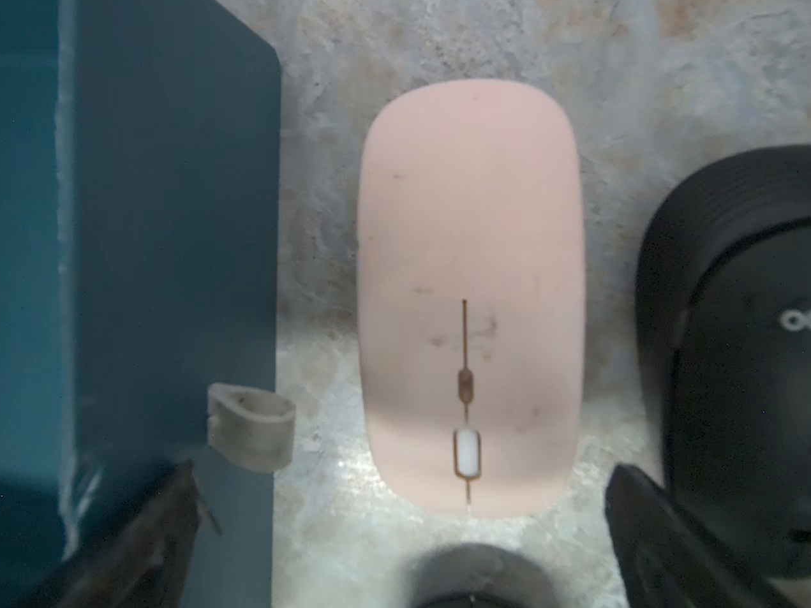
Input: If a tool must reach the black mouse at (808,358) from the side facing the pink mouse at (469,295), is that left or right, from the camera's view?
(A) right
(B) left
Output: B
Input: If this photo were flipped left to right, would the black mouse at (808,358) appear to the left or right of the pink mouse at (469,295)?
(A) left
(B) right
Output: A
